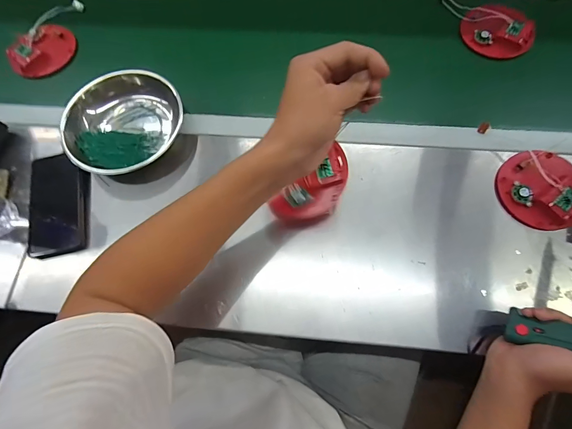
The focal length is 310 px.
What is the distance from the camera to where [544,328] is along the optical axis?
0.332m

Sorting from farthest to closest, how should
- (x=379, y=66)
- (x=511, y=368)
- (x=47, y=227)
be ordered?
(x=47, y=227) → (x=511, y=368) → (x=379, y=66)

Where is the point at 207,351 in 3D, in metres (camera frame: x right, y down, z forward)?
(-0.133, 0.235, 0.517)

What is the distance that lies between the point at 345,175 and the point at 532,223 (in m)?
0.278

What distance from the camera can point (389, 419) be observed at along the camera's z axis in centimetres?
47.8

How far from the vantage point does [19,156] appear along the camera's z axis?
21.28 inches

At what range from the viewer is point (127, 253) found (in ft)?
0.961

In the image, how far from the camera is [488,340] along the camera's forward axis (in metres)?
0.370

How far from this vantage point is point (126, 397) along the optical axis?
0.615ft

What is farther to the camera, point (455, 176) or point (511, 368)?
point (455, 176)

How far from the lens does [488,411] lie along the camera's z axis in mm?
337

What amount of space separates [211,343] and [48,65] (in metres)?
0.596

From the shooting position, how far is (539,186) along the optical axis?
43.2cm

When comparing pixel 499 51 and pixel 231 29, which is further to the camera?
pixel 231 29

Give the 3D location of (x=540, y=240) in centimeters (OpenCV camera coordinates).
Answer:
(35.4, 3.7, 41.6)

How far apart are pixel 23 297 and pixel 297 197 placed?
1.362ft

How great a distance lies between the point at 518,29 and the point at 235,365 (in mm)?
735

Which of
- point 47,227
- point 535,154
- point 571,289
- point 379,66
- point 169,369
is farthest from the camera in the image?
point 47,227

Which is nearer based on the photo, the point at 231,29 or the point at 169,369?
the point at 169,369

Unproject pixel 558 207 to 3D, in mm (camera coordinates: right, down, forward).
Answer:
(373, -10, 411)

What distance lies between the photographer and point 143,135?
518 millimetres

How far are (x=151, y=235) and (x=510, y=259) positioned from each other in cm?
46.3

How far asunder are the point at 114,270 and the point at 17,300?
279 millimetres
